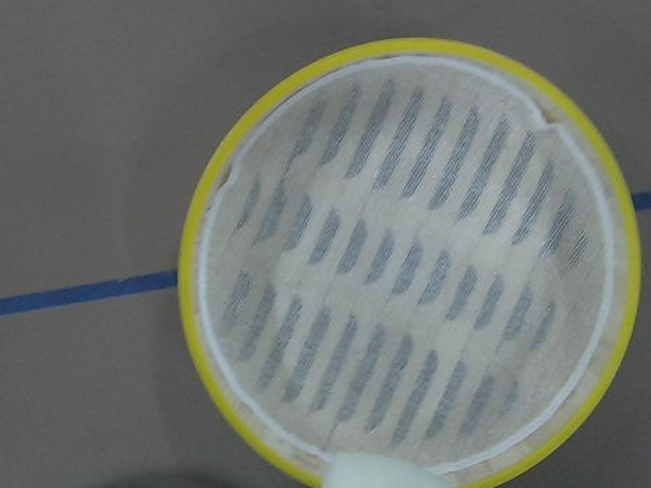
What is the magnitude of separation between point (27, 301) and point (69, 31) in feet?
0.504

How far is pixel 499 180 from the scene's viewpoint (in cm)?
33.9

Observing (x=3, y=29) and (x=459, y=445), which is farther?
(x=3, y=29)

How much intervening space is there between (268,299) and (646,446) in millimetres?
220

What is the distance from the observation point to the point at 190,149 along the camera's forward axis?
386 millimetres

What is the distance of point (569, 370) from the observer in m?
0.327

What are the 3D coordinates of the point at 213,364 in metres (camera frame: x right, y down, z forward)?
(-0.055, 0.060, 0.345)

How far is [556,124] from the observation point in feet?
1.053

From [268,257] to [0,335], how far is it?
0.555 ft

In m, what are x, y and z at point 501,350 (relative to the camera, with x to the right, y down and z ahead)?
(0.090, 0.055, 0.342)

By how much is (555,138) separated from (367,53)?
10.1 centimetres

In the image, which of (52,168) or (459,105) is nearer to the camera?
(459,105)

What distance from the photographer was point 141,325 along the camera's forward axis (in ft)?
1.288

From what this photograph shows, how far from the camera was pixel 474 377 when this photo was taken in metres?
0.345

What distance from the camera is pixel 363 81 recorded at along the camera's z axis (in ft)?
1.106

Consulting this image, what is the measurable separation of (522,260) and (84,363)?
0.817 ft

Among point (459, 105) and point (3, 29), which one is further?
point (3, 29)

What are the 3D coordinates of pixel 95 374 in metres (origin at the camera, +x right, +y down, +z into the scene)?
(-0.128, 0.073, 0.398)

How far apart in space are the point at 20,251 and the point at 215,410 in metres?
0.143

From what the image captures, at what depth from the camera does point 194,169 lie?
1.265 ft

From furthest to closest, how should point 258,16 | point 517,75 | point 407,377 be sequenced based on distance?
point 258,16 → point 407,377 → point 517,75

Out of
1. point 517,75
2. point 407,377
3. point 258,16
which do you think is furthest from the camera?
point 258,16

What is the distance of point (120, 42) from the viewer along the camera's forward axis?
38.9 cm
